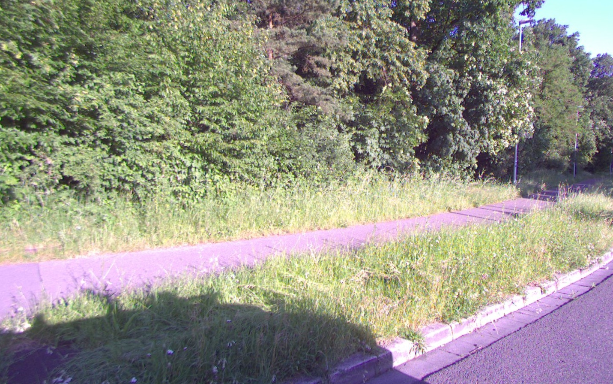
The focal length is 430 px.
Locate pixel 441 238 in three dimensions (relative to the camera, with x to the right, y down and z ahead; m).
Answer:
(1.94, 0.64, 5.96)

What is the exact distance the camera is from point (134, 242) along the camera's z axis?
22.6ft

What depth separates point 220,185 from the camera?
8909 millimetres

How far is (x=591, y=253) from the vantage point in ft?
21.0

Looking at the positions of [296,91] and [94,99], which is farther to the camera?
[296,91]

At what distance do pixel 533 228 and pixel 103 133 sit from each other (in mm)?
7643

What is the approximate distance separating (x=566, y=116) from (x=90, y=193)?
158ft

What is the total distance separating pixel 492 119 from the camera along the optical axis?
1719 cm

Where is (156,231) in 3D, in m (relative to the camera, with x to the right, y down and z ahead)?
(-2.56, 0.65, 7.55)

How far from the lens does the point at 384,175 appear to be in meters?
13.2

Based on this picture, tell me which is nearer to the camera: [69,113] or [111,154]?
[69,113]

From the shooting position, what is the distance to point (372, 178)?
523 inches

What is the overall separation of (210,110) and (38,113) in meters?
3.08

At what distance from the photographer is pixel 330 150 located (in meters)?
12.6

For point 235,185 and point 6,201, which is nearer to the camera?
point 6,201

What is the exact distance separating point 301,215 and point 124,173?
3.54 metres

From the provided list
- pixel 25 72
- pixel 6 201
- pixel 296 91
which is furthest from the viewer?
pixel 296 91

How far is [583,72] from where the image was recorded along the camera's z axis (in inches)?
2128

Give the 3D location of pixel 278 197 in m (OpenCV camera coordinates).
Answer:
(-0.62, 0.11, 9.87)

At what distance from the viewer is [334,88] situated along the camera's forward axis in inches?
591

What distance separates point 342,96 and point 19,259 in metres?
12.5

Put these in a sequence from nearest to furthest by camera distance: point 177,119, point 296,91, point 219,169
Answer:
point 219,169 < point 177,119 < point 296,91

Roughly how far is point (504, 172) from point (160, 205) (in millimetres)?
20956
